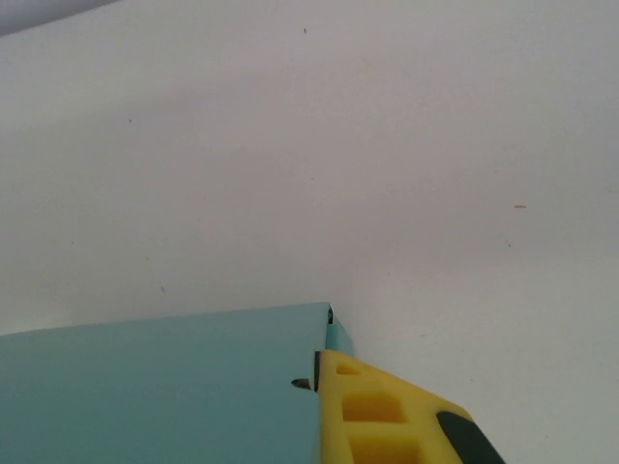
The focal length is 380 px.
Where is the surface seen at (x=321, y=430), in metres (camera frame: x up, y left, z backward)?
(-0.033, -0.002, -0.061)

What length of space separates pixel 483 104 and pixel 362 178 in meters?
0.08

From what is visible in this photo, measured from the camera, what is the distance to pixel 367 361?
0.596 feet

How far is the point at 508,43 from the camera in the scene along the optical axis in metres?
0.23

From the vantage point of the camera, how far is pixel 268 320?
0.630ft

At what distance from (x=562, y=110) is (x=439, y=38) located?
84mm

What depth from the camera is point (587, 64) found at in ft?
0.71

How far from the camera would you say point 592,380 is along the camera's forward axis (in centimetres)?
16.8

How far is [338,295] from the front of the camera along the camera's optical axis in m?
0.19

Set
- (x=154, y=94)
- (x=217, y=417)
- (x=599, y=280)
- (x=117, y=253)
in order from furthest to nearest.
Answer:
(x=154, y=94)
(x=117, y=253)
(x=599, y=280)
(x=217, y=417)

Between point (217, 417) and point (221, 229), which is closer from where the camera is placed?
point (217, 417)

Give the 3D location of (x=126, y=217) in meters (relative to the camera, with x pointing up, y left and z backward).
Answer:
(0.008, 0.108, -0.220)

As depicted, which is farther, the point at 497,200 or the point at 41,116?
the point at 41,116

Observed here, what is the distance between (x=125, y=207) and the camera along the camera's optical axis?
0.727 ft

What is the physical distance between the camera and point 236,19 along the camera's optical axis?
25.6 cm

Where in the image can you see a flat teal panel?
[165,387]

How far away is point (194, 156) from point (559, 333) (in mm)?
215

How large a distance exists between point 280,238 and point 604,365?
0.16 meters
